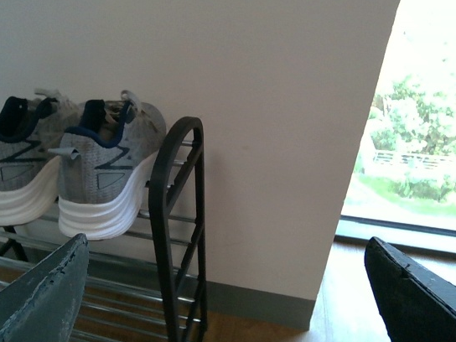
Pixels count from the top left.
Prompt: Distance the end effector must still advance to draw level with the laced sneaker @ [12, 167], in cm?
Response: Close to 23.0 centimetres.

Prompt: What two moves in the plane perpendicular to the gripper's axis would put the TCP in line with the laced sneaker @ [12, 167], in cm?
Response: The gripper should go 20.8 centimetres to the left and 10.3 centimetres down.

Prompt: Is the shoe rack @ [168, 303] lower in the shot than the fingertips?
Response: Yes.

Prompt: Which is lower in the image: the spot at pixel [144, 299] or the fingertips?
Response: In the image, the spot at pixel [144, 299] appears lower than the fingertips.

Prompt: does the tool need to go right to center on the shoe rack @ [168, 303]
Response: no

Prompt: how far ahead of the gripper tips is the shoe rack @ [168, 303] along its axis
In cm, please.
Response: 21.4 centimetres.

